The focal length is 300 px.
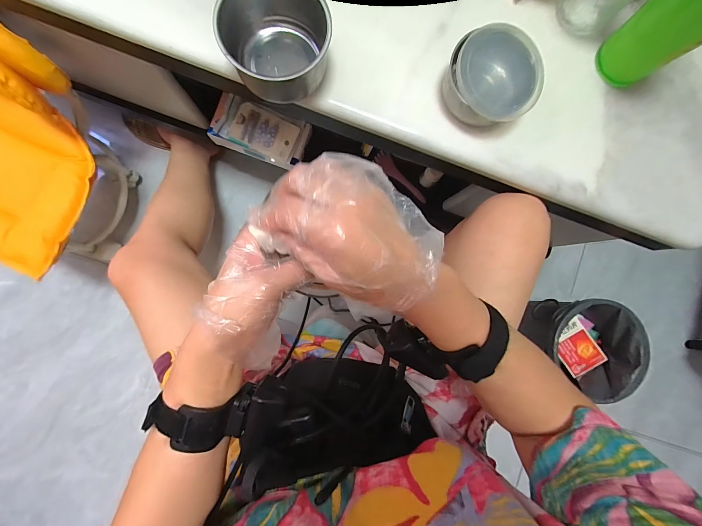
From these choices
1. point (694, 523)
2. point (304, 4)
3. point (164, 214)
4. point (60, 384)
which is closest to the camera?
point (694, 523)

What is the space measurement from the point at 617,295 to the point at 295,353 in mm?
974

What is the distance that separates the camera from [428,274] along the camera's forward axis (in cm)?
20.3

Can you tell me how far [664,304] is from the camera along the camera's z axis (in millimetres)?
858

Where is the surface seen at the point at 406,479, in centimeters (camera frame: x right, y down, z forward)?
(4.5, 17.5, 24.1)

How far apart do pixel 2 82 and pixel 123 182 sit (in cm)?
28.6

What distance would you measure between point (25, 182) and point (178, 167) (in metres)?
0.25

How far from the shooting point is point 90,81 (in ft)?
1.82

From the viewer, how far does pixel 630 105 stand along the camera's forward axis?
385 mm

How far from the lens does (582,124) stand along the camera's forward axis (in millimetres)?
372

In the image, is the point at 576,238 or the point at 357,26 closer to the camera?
the point at 357,26

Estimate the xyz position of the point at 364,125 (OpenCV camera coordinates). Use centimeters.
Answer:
(1.7, -16.9, 36.6)

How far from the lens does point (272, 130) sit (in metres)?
0.57

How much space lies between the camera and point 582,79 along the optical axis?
37.6 cm

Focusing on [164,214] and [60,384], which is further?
[60,384]

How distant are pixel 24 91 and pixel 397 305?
610 millimetres

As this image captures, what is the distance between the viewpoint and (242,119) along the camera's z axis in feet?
1.84

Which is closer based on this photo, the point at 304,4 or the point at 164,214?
the point at 304,4

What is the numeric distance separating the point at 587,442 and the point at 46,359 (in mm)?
1055

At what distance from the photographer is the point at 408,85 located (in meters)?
0.36

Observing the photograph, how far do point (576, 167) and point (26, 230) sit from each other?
0.87m

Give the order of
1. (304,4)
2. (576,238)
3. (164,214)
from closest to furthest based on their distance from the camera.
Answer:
1. (304,4)
2. (164,214)
3. (576,238)

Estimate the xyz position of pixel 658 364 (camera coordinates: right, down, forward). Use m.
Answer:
(0.876, 0.289, 0.850)
